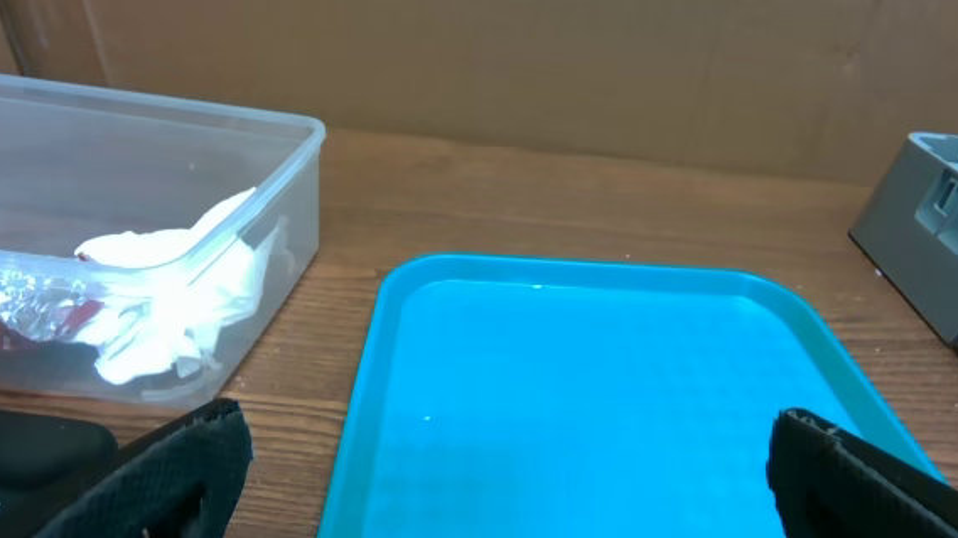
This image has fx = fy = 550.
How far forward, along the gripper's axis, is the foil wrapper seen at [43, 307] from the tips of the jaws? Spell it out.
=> Fourteen centimetres.
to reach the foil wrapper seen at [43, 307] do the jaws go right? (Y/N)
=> N.
